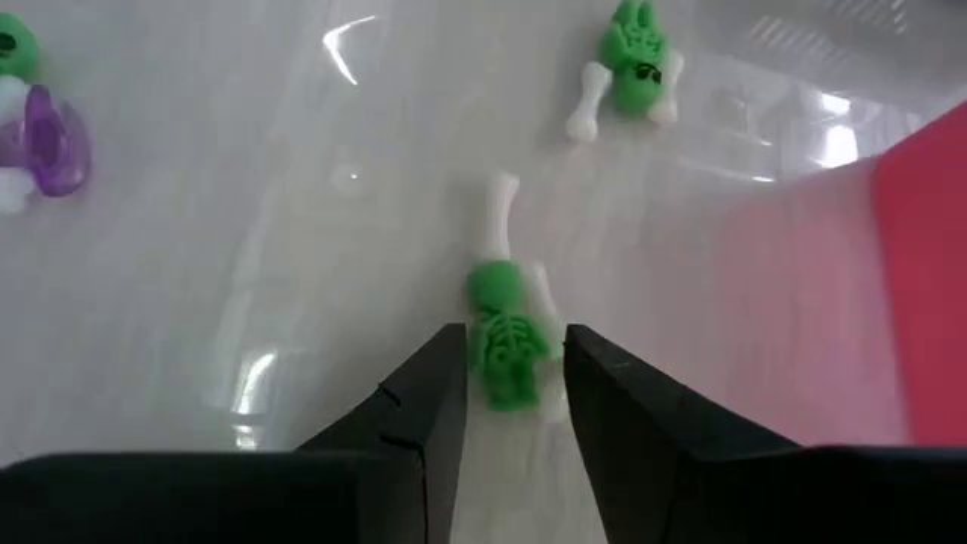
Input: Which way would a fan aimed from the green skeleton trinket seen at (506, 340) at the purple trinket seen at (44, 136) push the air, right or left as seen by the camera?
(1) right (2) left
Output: (2) left
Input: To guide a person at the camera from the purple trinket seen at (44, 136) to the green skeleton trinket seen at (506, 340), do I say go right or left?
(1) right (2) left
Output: (1) right
